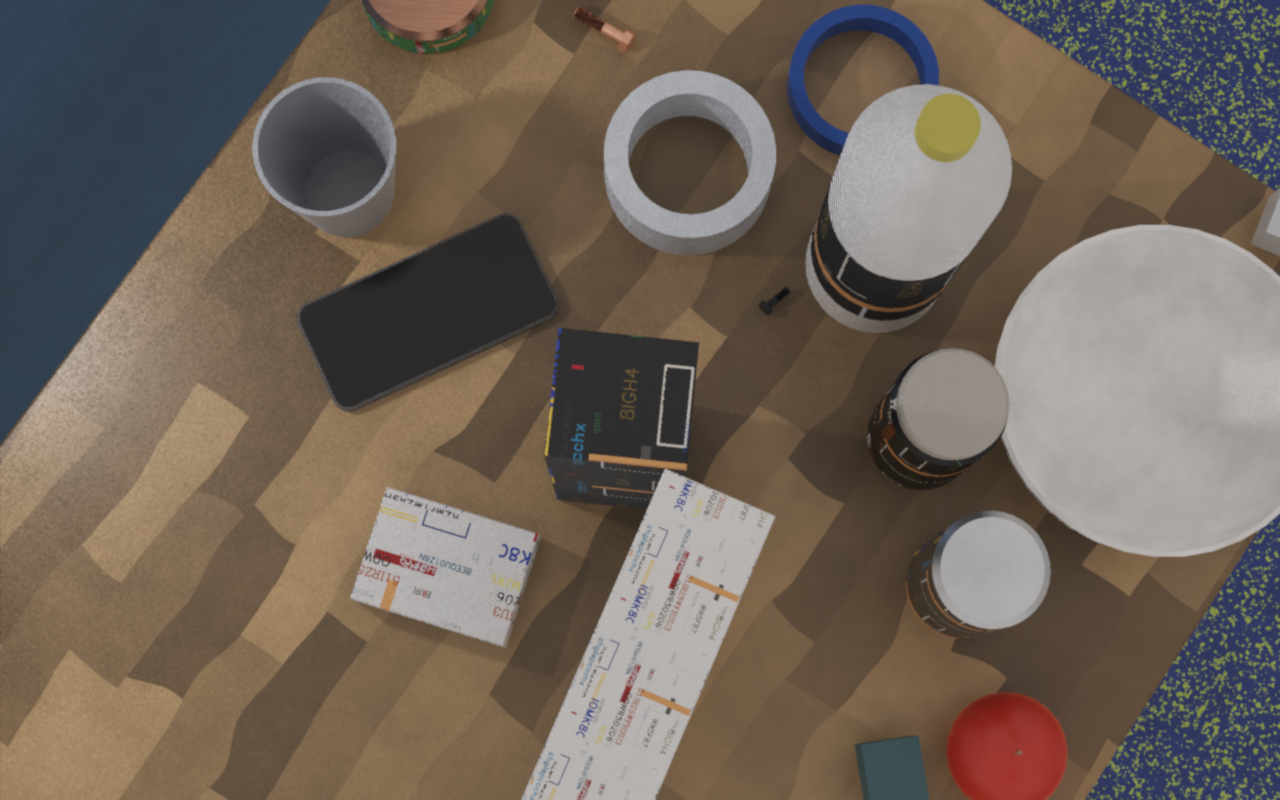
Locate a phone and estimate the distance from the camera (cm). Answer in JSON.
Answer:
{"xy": [427, 312], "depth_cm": 132.3}

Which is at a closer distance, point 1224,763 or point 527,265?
point 527,265

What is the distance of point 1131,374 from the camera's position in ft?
4.344

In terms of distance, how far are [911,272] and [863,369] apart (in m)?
0.178

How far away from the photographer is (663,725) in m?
1.018

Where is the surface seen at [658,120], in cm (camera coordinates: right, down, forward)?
(1.2, -17.6, 134.5)

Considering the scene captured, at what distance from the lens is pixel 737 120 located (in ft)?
4.306

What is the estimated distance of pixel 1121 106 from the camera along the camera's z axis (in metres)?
1.355

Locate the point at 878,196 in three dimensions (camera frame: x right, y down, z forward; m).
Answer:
(0.121, -0.104, 1.088)

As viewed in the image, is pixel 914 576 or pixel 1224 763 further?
pixel 1224 763

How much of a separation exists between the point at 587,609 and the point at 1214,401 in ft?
1.336

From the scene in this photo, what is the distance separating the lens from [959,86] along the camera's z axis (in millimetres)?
1356

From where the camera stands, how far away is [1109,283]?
4.296 feet

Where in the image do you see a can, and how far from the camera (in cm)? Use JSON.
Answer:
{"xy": [978, 575], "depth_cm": 118.6}

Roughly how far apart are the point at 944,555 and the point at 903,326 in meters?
0.192

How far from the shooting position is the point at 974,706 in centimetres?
125.4

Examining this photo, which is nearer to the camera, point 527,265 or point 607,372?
point 607,372

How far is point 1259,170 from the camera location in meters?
2.283

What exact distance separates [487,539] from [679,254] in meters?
0.217
